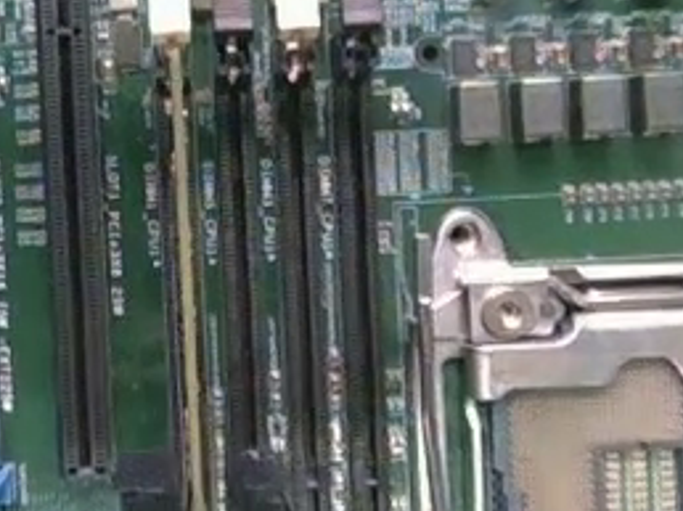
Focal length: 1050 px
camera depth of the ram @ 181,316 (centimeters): 18
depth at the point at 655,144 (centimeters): 19
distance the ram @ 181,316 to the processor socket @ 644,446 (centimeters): 8
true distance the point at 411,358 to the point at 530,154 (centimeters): 4
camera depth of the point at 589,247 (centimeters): 19
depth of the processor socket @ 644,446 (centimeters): 19
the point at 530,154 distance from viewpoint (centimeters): 19
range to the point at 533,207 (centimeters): 19
